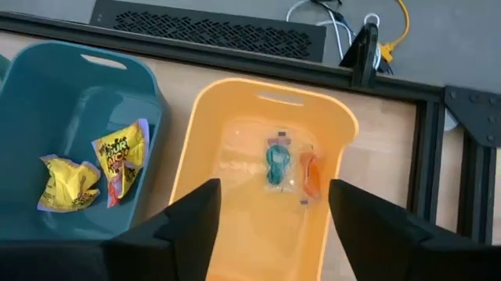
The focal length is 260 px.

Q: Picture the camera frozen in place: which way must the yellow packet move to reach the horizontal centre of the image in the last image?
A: right
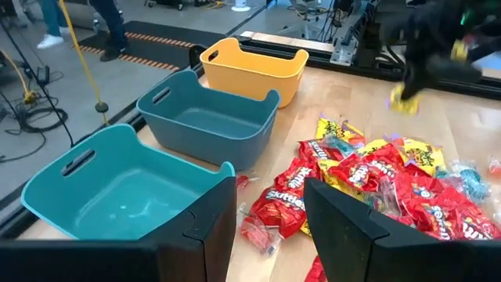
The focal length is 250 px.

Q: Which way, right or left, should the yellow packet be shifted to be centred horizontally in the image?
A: left
